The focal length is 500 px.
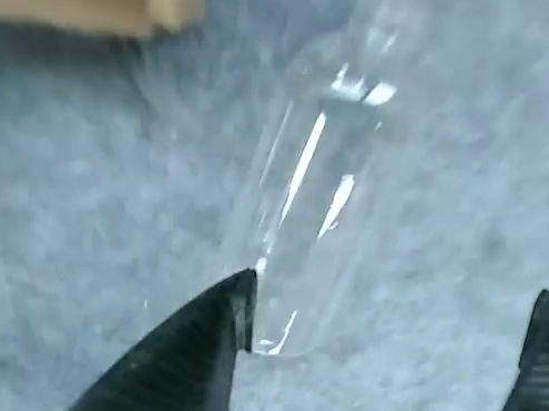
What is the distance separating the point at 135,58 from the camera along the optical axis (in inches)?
6.34

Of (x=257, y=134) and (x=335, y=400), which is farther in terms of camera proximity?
(x=335, y=400)

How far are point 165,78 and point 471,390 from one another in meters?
0.168

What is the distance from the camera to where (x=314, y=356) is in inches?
7.87

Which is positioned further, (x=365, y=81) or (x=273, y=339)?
(x=273, y=339)

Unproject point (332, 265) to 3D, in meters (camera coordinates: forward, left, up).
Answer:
(0.182, -0.021, -0.022)

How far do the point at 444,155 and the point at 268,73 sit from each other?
64 mm

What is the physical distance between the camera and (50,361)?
210 millimetres

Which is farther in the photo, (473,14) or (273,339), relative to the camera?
(273,339)

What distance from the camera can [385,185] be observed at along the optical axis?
0.169 metres

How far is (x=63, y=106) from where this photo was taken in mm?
169

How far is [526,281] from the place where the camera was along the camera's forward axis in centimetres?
17.8

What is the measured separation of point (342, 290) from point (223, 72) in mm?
89

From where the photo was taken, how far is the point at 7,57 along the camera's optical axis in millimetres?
165

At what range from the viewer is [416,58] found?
153 mm

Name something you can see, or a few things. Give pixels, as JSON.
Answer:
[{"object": "clear bottle", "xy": [311, 183]}]

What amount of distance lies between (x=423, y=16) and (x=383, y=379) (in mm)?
139

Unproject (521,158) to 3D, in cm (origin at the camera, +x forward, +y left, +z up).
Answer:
(16.1, -8.2, 1.5)
